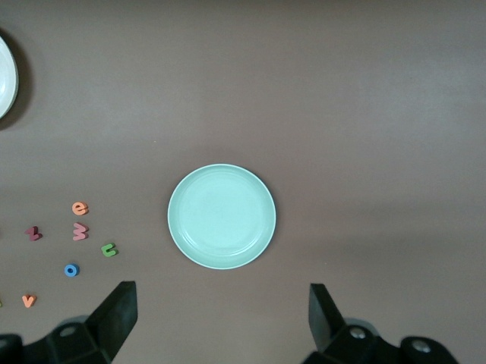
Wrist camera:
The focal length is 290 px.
Which way is the green plate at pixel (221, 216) from the gripper, left or right?
=> left
what's the forward distance to the green plate from the fingertips along the gripper's pointing direction
(in centimetres) Just the number.
=> 39.1
